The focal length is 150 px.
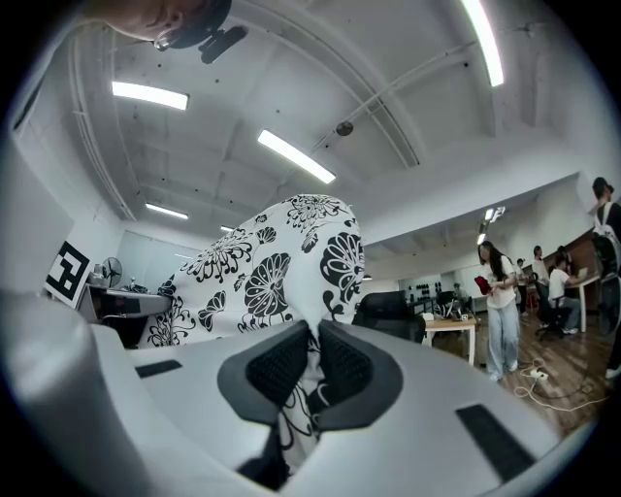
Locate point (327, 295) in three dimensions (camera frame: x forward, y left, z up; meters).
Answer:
(0.116, -0.012, -0.039)

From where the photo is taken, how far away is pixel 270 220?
219 mm

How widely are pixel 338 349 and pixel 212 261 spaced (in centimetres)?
20.4

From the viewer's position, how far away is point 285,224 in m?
0.199

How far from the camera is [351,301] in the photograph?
0.120 m

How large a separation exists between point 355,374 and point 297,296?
0.070m

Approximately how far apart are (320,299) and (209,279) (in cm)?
16.8

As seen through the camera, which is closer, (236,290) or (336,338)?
(336,338)

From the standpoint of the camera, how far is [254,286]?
162 millimetres

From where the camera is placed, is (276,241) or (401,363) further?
(276,241)

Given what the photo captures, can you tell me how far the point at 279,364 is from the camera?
72 millimetres

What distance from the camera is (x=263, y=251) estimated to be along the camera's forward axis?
190mm

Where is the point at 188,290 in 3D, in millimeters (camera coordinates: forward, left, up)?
(171, 180, -62)

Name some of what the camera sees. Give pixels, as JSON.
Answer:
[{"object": "cushion", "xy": [282, 257]}]

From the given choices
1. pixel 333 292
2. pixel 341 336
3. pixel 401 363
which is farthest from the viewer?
pixel 333 292

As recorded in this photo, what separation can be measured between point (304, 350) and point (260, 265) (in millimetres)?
115

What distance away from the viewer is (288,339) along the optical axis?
0.082 metres

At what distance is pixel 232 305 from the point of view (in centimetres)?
15.6
